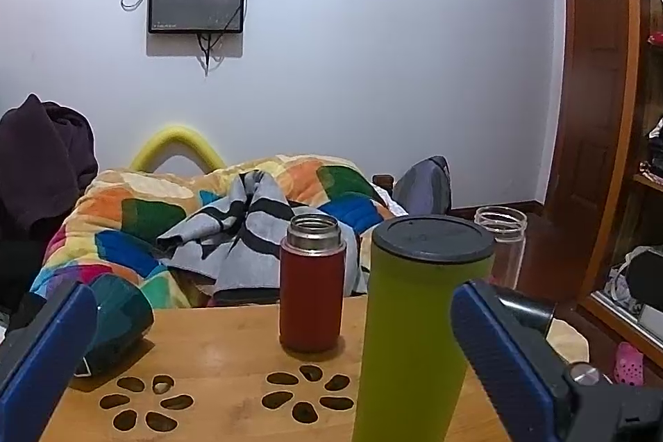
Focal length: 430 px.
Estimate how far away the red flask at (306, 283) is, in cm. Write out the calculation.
Physical span ~ 6.1 cm
Opposite edges: (279, 282), (345, 285)
Span in the image = sqrt((345 - 279)**2 + (285 - 282)**2) = 66 px
Depth = focal length * physical span / span in the image = 430 * 6.1 / 66 = 39.7 cm
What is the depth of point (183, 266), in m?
0.665
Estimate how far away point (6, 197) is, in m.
0.871
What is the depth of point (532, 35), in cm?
213.5
